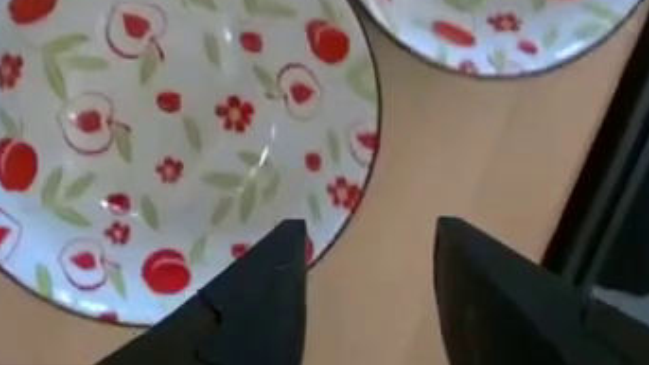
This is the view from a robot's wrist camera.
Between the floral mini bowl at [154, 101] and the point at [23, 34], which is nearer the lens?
Of the point at [23, 34] and the floral mini bowl at [154, 101], the one in front from the camera's view is the point at [23, 34].
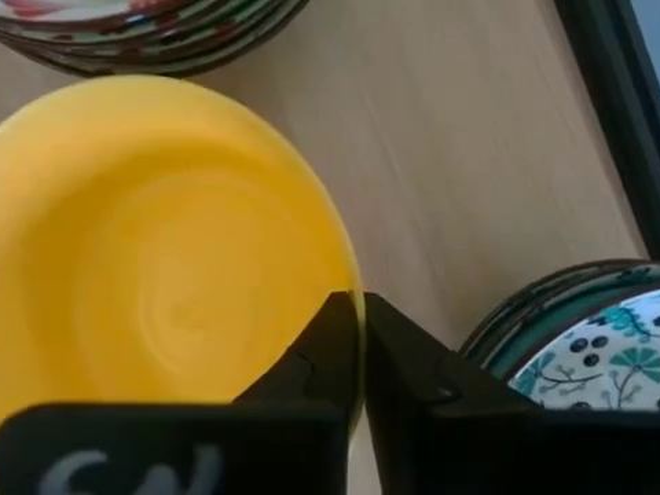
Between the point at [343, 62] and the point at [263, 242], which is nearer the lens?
Of the point at [263, 242] and the point at [343, 62], the one in front from the camera's view is the point at [263, 242].
